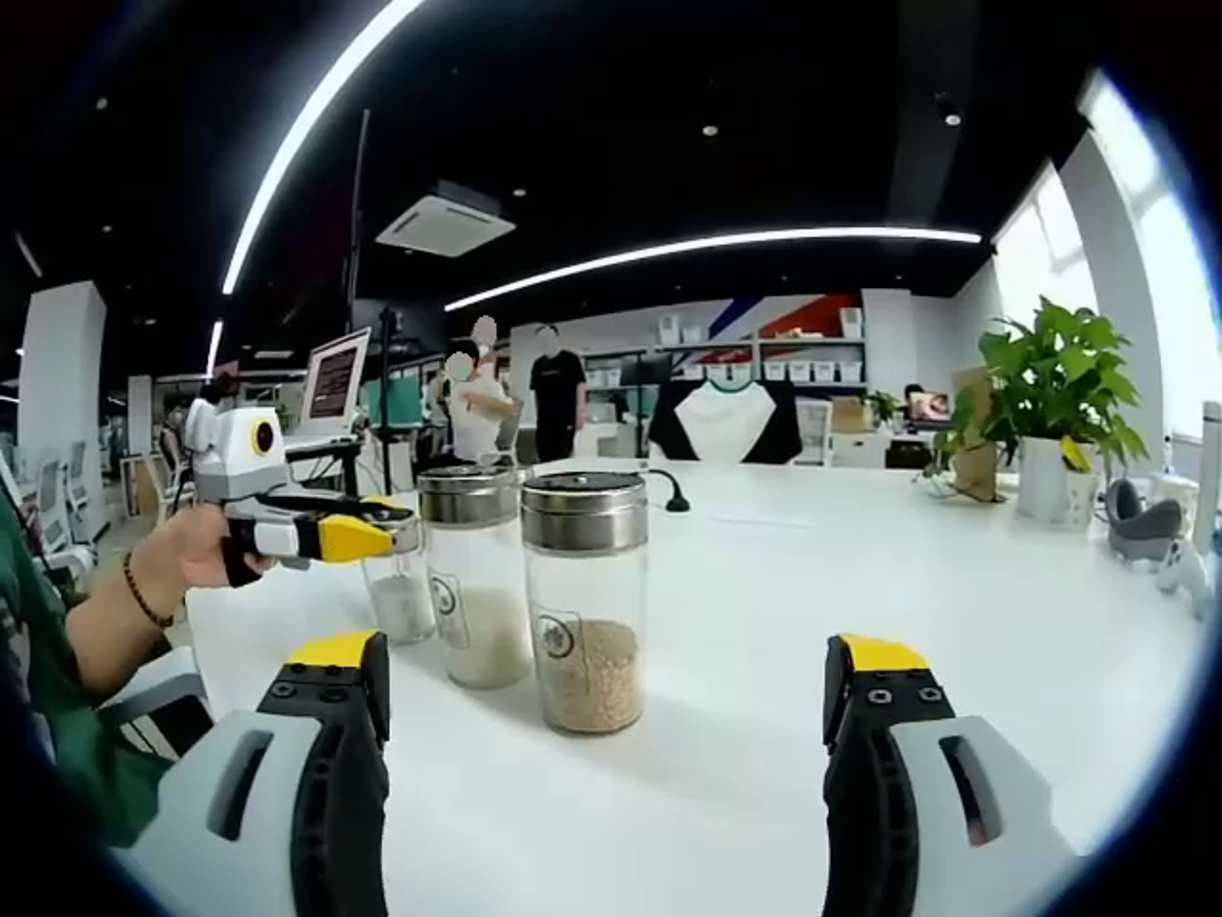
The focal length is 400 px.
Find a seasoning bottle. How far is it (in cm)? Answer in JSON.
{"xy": [587, 516], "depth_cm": 14.4}
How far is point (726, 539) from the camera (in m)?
0.457
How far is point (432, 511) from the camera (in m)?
0.185
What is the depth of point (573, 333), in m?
5.792
